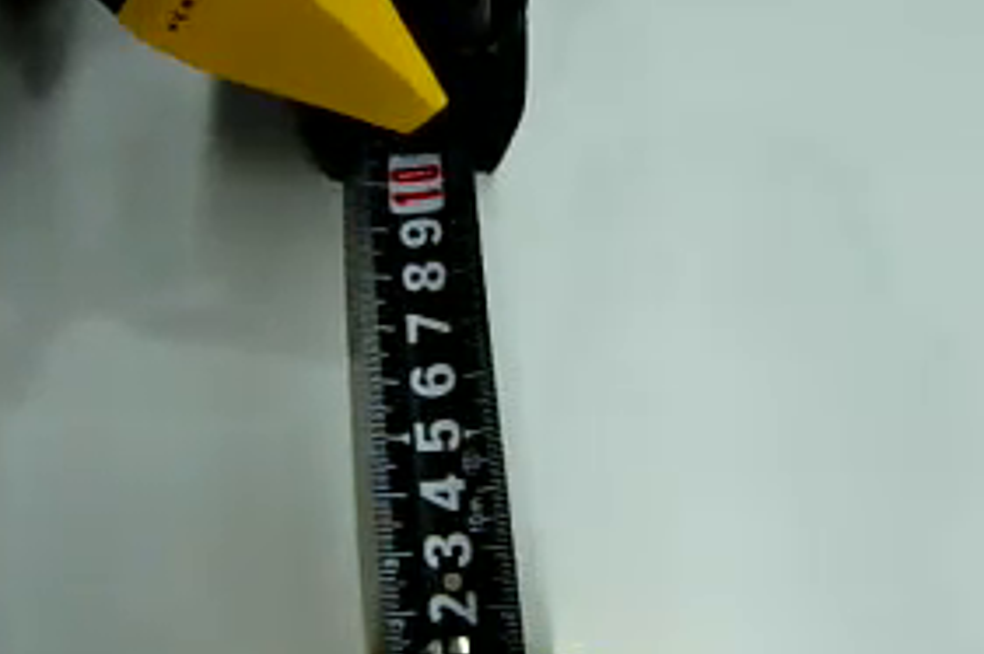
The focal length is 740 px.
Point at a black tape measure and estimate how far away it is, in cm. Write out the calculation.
Pixel: (428, 414)
Edge pixels: (362, 451), (498, 439)
Size in the image = sqrt((498 - 362)^2 + (451 - 439)^2) = 137 px
Physical size: about 2.2 cm
Depth = focal length * physical size / size in the image = 740 * 2.2 / 137 = 11.9 cm
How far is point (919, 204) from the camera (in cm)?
16.0
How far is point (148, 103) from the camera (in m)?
0.16
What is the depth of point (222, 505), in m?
0.14
